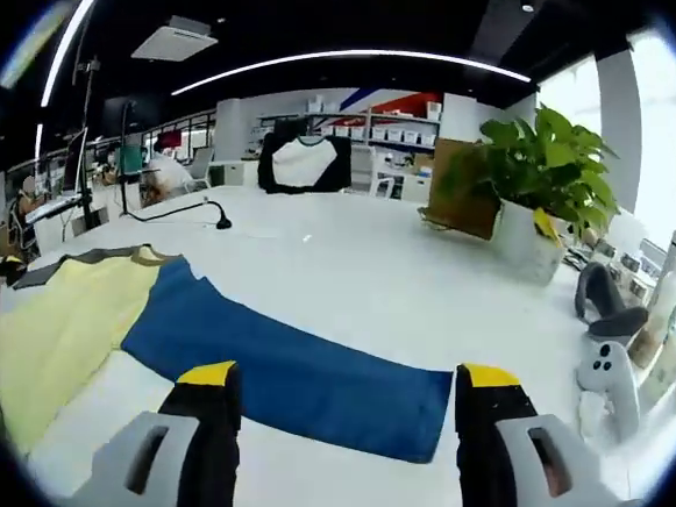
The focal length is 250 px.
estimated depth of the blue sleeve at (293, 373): 184 millimetres
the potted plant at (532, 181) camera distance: 330 millimetres
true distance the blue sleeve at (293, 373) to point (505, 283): 373 millimetres
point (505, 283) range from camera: 354 millimetres
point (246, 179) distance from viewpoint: 3298 millimetres
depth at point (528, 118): 2644 millimetres
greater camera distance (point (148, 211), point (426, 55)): point (426, 55)
